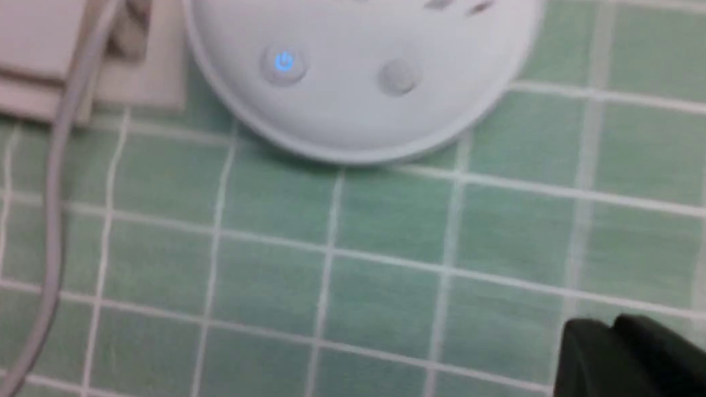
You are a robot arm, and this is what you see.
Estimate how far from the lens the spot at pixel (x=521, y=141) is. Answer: 25.5 cm
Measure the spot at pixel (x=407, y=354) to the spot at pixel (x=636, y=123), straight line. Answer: 13.6 cm
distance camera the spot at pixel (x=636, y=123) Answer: 25.2 cm
